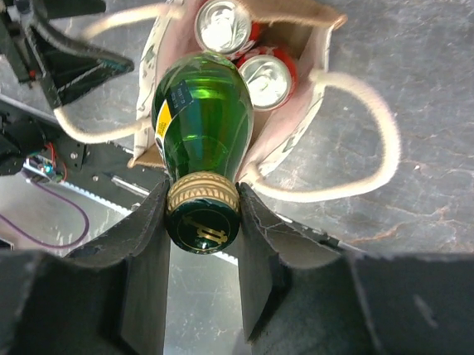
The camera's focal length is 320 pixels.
Looking at the green bottle at pixel (x=202, y=108), how wide is it? Measure in centimeters. Roughly is fine. Leave out the unit.
Answer:
4
Okay, the shiny metallic cap at pixel (x=222, y=27) versus the green bottle at pixel (x=202, y=108): which one's closer to the camera?
Answer:
green bottle
Give the depth of the gold cap at pixel (x=200, y=184) relative to the camera. Measure in centimeters. Roughly is fine. Leave out the unit.
Answer:
13
What's the range from the camera to the canvas bag at pixel (x=305, y=32)? Measure in centimeters. Roughly is fine. Leave out the unit.
Answer:
39
